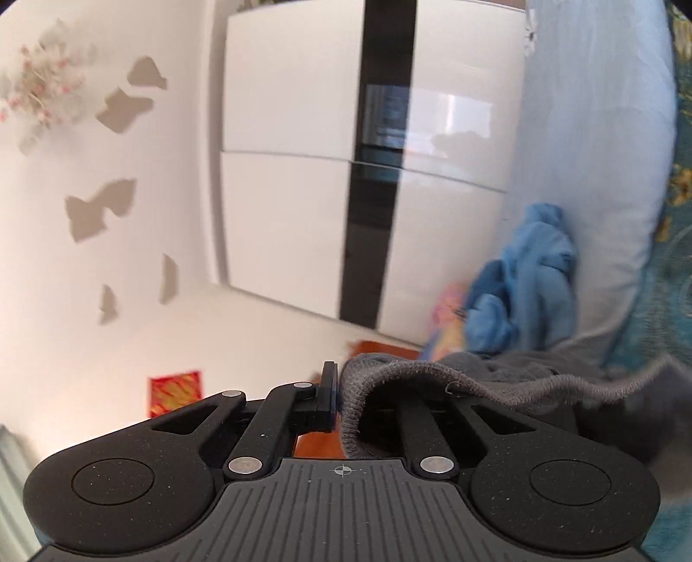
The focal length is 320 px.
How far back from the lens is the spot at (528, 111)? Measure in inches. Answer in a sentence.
In camera coordinates, the spot at (528, 111) has a depth of 30.7 inches.
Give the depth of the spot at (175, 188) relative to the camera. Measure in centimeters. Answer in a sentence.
The spot at (175, 188) lies at roughly 189.8 centimeters from the camera.
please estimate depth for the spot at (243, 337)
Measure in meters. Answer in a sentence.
In this image, the depth of the spot at (243, 337) is roughly 2.085 meters.
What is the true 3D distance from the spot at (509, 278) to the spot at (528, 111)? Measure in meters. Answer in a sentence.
The Euclidean distance from the spot at (509, 278) to the spot at (528, 111) measures 0.678 meters.
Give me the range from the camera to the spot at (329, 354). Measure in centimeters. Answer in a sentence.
The spot at (329, 354) has a depth from the camera of 201.8 centimeters.
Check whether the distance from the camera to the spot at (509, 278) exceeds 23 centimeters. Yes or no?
yes
